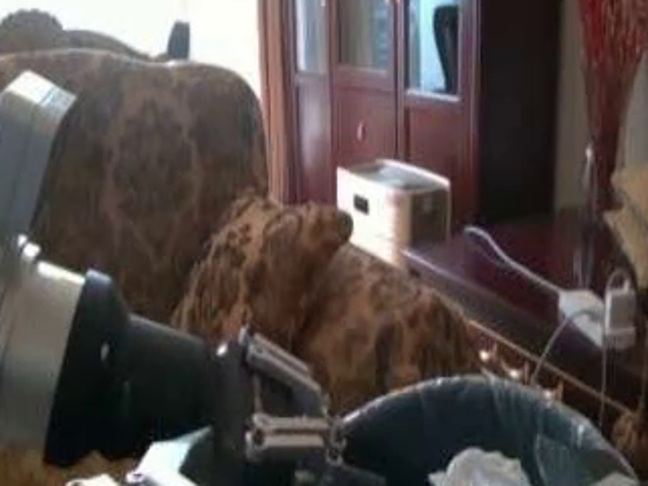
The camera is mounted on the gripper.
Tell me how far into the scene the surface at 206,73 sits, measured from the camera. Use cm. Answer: 160.6 cm
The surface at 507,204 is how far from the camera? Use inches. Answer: 97.6 in
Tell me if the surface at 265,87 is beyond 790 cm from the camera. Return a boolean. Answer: false
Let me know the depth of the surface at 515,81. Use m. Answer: 2.396 m
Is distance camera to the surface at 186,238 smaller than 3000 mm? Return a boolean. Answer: true
